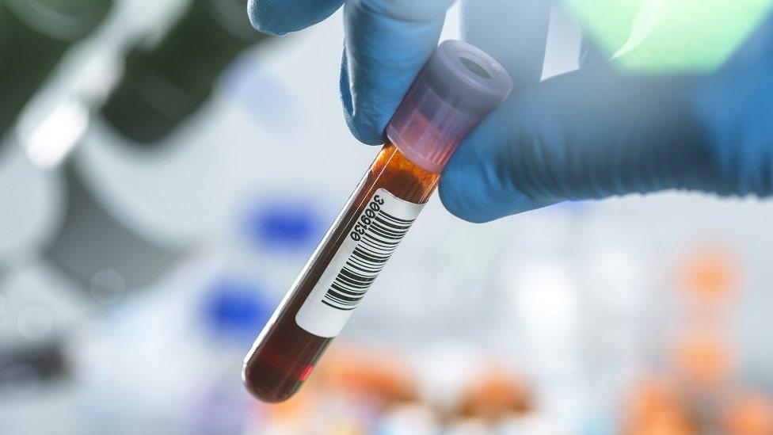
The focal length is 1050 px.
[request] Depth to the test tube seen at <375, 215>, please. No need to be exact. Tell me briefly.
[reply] 20 centimetres or so.
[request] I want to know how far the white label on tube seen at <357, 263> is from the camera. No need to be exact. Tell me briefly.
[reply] Its depth is about 20 centimetres.
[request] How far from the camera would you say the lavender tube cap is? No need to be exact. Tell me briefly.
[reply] It's about 20 centimetres away.
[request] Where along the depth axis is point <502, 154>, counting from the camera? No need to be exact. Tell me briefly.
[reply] Its depth is about 20 centimetres.
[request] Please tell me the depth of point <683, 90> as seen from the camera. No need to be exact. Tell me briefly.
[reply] That's 18 centimetres.
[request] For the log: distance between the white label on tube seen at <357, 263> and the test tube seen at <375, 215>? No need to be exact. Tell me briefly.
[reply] Just about 1 centimetre.
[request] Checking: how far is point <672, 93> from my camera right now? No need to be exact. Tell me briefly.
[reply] It's roughly 18 centimetres from the lens.
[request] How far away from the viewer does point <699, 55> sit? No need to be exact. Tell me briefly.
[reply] Its depth is about 18 centimetres.
